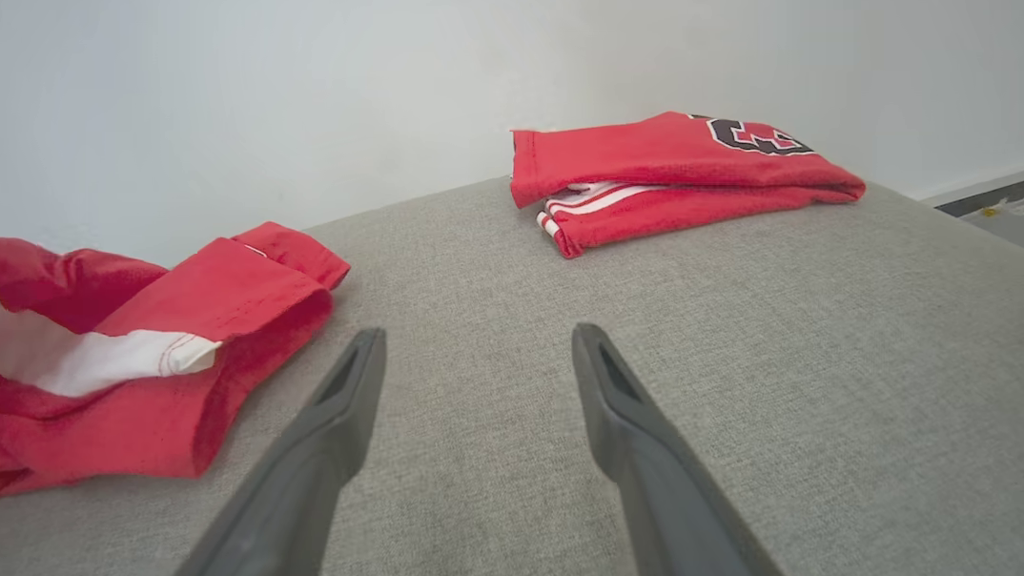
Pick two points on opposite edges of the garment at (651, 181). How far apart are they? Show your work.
Physical size ≈ 20.6 cm
Endpoints: (514, 198), (826, 160)
Size in pixels = √((826 - 514)² + (198 - 160)²) = 314 px
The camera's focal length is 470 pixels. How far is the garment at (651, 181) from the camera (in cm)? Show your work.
Distance = focal length · physical size / size in pixels = 470 · 20.6 / 314 = 30.8 cm
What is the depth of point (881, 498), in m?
0.146
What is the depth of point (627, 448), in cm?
7.8
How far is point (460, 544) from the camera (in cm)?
15.7
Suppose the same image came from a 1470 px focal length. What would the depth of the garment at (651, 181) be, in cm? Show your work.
Distance = focal length · physical size / size in pixels = 1470 · 20.6 / 314 = 96.4 cm
